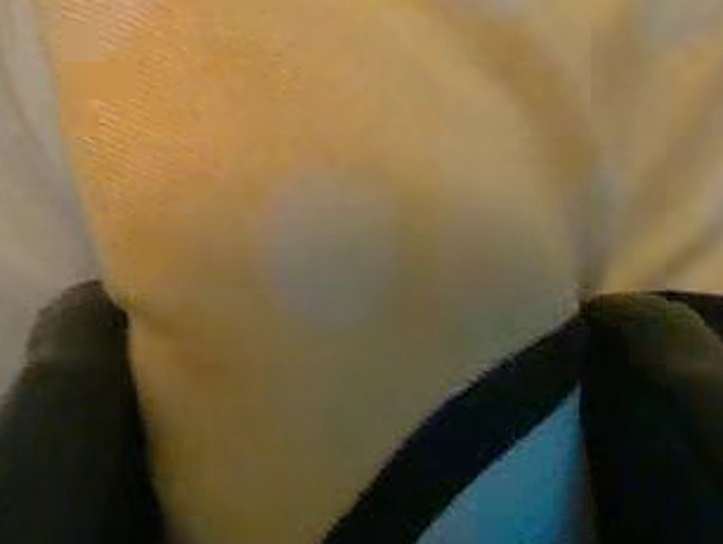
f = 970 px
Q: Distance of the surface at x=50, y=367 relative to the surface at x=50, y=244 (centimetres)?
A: approximately 1.9 cm
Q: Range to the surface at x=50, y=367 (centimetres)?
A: approximately 7.0 cm
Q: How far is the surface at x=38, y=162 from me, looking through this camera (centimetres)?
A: approximately 8.4 cm
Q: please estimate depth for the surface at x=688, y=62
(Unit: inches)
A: approximately 3.8 in
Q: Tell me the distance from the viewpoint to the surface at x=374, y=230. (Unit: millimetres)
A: approximately 75 mm
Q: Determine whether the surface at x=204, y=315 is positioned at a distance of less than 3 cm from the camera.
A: no
